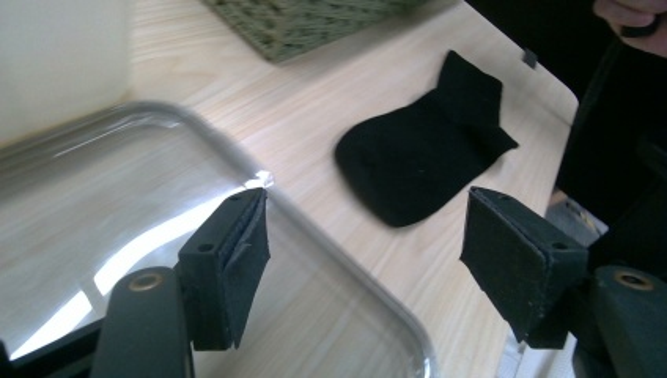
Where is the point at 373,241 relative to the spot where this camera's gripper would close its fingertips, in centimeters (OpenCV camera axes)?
(1.3, 2.3, 8.2)

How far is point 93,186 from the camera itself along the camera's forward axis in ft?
0.485

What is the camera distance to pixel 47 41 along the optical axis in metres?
0.120

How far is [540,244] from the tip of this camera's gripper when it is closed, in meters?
0.055

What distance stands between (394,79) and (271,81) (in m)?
0.116

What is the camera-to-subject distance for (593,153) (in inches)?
44.24

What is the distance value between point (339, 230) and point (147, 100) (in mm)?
127

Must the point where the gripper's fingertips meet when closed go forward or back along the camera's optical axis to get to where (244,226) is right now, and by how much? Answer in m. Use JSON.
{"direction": "back", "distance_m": 0.028}

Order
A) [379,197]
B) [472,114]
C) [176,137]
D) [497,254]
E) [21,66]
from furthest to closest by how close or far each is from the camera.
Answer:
[472,114], [379,197], [176,137], [21,66], [497,254]

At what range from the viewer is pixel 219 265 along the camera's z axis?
0.224 ft

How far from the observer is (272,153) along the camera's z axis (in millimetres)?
200

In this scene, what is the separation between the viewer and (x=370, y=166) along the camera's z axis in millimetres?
216

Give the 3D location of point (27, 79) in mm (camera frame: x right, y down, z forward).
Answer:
(-113, -40, 125)

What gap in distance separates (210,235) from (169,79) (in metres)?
0.159

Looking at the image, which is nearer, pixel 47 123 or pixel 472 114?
pixel 47 123

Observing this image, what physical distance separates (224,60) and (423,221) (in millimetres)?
168

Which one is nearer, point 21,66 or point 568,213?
point 21,66

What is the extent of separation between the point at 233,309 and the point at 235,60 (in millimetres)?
195

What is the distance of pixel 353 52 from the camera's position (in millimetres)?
292

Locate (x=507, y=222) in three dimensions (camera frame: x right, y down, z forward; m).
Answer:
(0.041, 0.008, 0.080)

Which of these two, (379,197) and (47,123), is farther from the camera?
(379,197)

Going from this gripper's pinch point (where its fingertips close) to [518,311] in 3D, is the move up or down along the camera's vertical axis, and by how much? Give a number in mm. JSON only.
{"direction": "down", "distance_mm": 20}

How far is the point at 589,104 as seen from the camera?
1.380 ft

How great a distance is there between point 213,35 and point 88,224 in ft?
0.503

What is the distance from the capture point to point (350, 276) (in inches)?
6.90

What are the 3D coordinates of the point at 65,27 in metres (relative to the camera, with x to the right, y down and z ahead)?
(-0.096, -0.058, 0.121)

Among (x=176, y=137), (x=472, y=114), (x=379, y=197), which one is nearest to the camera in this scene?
(x=176, y=137)
